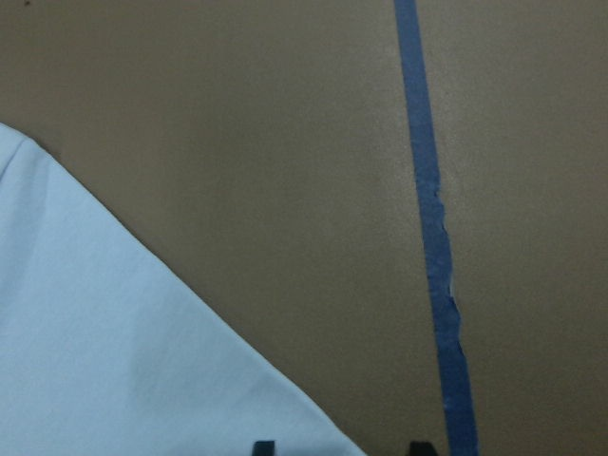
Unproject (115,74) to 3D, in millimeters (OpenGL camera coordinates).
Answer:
(-100, 80, -232)

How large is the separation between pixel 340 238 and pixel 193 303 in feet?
0.22

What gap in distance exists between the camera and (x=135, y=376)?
180 mm

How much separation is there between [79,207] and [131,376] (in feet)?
0.28

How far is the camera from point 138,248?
0.647ft

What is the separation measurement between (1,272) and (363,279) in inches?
6.35

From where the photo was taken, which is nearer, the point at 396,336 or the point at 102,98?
the point at 396,336

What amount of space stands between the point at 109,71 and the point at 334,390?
197mm

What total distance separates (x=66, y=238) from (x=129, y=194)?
1.39 inches

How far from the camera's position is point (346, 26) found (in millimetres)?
216

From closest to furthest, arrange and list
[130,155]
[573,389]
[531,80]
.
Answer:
[573,389], [531,80], [130,155]

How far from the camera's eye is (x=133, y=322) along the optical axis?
0.19 meters

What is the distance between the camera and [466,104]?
192 millimetres

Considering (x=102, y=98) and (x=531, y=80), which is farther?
(x=102, y=98)

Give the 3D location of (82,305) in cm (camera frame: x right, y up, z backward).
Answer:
(-9.8, -3.5, -19.4)

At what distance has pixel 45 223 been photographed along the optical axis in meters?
0.21

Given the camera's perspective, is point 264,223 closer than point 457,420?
No

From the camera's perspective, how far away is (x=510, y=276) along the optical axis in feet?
0.55

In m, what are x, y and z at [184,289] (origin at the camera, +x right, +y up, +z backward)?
(-0.051, -0.027, -0.188)

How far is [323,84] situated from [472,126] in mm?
71

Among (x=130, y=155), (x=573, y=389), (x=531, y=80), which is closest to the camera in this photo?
(x=573, y=389)

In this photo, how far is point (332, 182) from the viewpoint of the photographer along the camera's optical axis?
0.630 feet

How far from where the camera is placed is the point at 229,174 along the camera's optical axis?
20.2 centimetres
